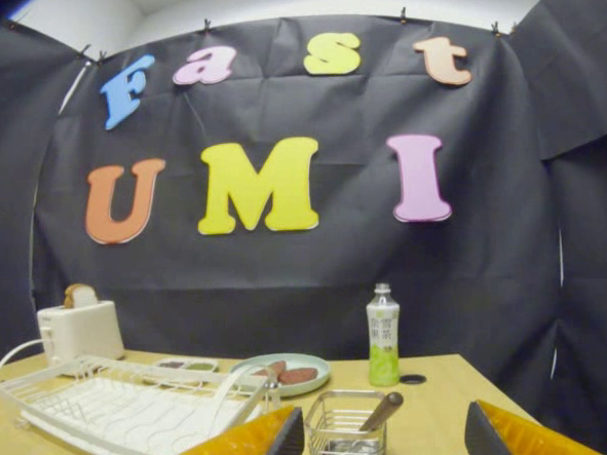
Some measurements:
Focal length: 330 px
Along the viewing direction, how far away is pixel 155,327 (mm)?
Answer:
895 millimetres
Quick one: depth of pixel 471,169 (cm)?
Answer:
91.0 centimetres
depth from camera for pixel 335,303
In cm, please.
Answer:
87.1 centimetres
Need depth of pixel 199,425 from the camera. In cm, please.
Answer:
35.9 centimetres
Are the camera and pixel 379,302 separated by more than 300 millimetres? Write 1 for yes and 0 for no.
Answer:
1
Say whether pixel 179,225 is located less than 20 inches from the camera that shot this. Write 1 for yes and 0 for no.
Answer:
0
